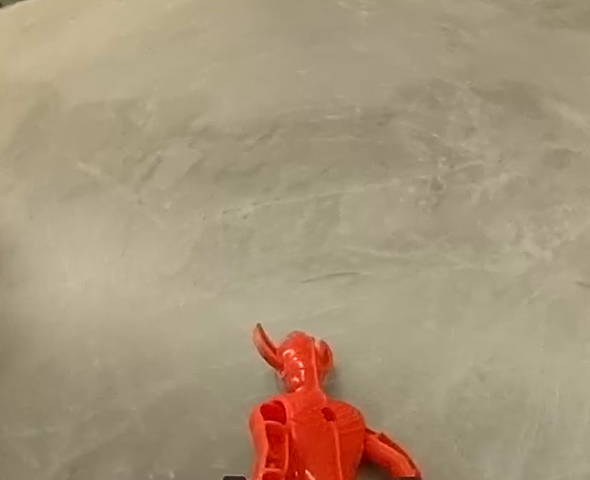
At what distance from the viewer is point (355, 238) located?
180 millimetres

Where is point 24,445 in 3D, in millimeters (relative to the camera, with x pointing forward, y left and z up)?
(159, 90, -63)

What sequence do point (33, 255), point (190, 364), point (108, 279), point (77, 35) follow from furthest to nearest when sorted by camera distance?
point (77, 35) → point (33, 255) → point (108, 279) → point (190, 364)

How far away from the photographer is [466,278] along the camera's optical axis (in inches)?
6.34

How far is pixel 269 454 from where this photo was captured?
0.117m

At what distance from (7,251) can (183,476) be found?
141 millimetres

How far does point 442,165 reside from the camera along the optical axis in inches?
7.60

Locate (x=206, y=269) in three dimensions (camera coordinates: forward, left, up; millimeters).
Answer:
(187, 30, -9)

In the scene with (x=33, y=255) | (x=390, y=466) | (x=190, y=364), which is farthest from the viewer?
(x=33, y=255)

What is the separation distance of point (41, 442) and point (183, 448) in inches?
2.06

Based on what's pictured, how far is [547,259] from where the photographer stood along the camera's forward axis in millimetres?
158

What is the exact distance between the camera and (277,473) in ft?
0.371

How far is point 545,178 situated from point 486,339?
2.67 inches

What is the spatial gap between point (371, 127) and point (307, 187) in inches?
1.50

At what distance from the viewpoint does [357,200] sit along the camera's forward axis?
19.1 cm

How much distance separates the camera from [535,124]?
19.8 cm

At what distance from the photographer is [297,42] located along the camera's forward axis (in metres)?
0.272

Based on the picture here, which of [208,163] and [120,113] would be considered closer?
[208,163]

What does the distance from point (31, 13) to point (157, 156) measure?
1.106ft

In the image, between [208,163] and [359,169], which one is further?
[208,163]

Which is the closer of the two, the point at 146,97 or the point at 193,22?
the point at 146,97

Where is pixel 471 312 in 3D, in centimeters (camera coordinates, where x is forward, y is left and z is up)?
(15.3, -5.0, -2.0)

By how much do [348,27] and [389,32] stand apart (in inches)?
0.88
